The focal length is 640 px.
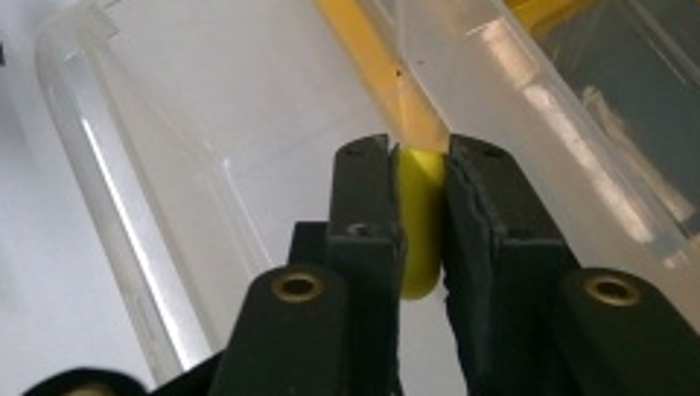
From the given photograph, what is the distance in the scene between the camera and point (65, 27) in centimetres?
11.5

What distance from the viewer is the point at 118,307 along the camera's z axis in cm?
29.9

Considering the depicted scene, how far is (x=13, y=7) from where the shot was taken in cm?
35.5

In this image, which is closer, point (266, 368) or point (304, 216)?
point (266, 368)

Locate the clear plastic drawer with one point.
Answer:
(176, 103)

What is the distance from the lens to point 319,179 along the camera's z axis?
1.026ft

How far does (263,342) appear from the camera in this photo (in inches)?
2.45

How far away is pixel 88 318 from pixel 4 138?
11.0 cm

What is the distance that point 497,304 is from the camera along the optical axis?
0.07 m

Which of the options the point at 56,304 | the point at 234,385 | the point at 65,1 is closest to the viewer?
the point at 234,385

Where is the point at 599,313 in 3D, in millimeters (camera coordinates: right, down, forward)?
(25, 12, 65)

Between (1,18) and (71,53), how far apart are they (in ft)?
0.94

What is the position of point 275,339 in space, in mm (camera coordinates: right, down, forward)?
(-7, 14, 63)

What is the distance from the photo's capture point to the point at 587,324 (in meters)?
0.06

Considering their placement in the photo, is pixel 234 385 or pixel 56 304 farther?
pixel 56 304

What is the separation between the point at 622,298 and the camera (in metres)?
0.07

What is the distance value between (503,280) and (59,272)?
280mm
